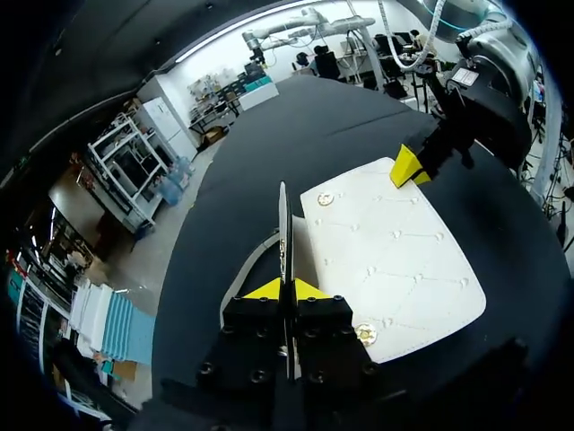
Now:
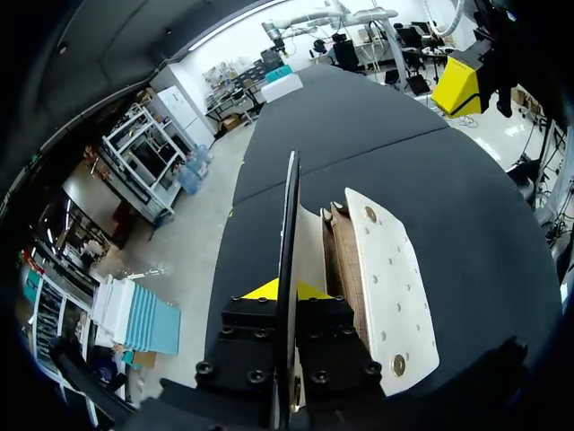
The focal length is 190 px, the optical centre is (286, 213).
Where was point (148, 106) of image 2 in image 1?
[133, 116]
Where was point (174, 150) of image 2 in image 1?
[157, 161]
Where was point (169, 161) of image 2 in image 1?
[152, 172]
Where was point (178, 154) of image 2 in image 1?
[161, 166]
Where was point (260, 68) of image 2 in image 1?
[243, 81]
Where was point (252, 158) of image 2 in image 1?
[221, 157]
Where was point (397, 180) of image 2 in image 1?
[354, 158]
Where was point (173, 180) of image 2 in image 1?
[155, 192]
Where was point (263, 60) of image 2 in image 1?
[246, 73]
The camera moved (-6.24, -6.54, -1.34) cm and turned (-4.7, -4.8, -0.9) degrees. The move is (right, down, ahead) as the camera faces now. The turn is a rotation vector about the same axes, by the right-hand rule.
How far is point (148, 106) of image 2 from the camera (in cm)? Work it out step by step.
Same point in image 1: (133, 116)
Lens distortion: too large to triangulate
Depth by eye: about 307.2 cm
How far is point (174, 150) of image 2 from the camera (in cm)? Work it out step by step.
Same point in image 1: (157, 161)
Lens distortion: too large to triangulate
Depth by eye: about 344.7 cm
